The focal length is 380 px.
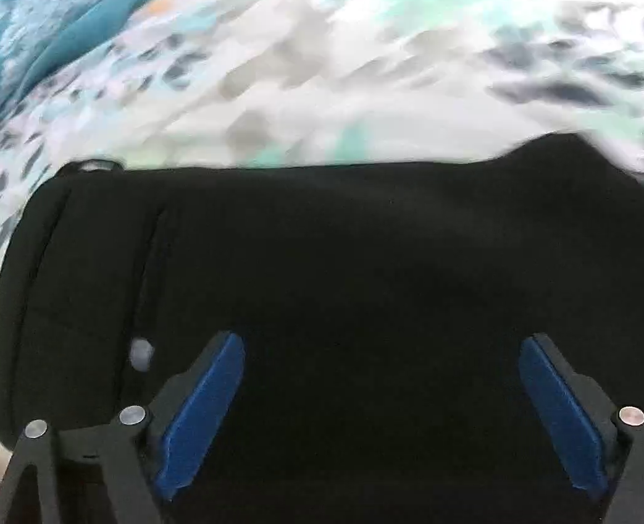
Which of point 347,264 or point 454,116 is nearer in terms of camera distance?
point 347,264

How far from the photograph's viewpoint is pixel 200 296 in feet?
0.527

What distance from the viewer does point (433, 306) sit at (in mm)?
146

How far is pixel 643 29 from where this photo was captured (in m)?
0.246

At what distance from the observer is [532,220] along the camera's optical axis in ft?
0.524

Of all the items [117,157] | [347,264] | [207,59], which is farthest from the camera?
[207,59]

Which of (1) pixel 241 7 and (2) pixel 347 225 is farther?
(1) pixel 241 7

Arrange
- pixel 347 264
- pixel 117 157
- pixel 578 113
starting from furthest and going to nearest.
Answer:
1. pixel 117 157
2. pixel 578 113
3. pixel 347 264

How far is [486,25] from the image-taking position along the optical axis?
0.868 feet

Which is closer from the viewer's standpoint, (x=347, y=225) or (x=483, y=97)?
(x=347, y=225)

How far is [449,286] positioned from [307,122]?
145 mm

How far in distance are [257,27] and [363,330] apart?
0.954 feet

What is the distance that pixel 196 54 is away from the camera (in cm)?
29.2

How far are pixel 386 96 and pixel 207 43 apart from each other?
7.26 inches

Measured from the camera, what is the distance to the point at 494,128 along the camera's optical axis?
21.6 centimetres

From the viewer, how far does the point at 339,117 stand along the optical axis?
0.233m

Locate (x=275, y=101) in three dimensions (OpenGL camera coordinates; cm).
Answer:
(-3.5, 11.1, -24.9)

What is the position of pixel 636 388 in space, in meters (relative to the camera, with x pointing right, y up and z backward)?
(0.135, -0.061, -0.119)

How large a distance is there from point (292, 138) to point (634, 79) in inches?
11.94

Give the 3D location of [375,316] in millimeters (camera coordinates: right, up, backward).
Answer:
(21, -21, -148)

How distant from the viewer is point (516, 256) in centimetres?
15.1

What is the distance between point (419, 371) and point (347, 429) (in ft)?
0.114

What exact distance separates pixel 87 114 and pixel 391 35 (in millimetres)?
278
